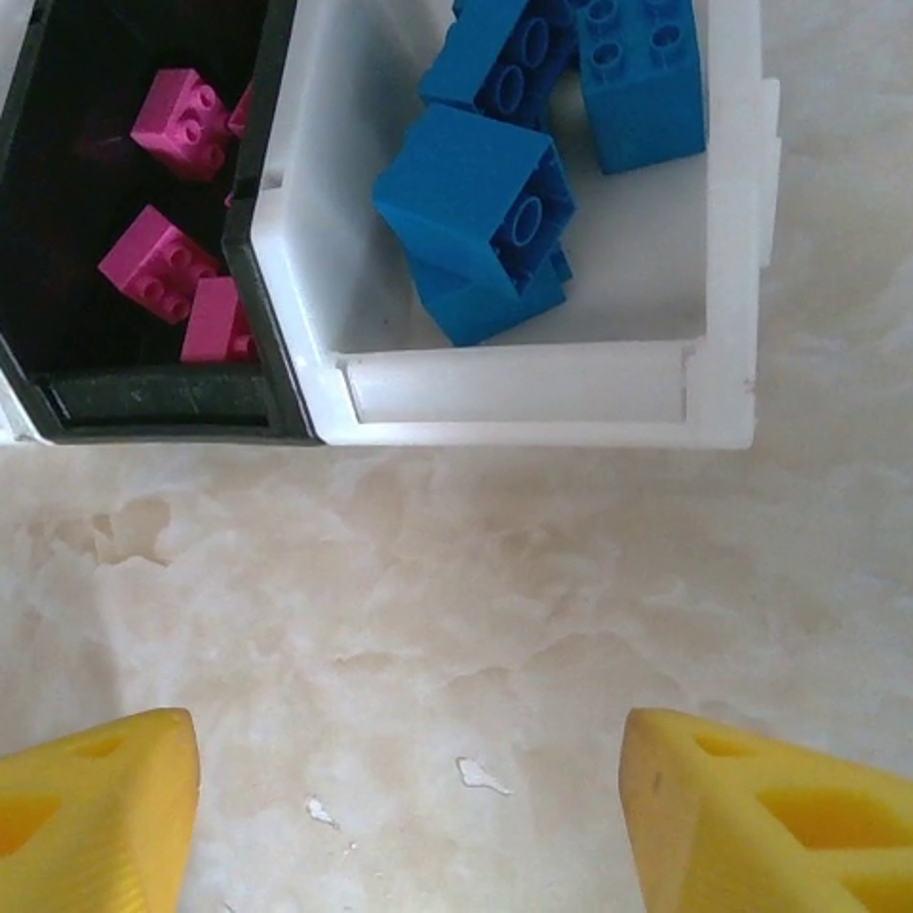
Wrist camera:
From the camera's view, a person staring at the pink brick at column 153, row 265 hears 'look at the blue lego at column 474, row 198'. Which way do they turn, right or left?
Right.
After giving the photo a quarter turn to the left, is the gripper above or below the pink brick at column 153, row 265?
Above.
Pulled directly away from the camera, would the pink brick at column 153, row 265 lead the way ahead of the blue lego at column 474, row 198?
Yes.
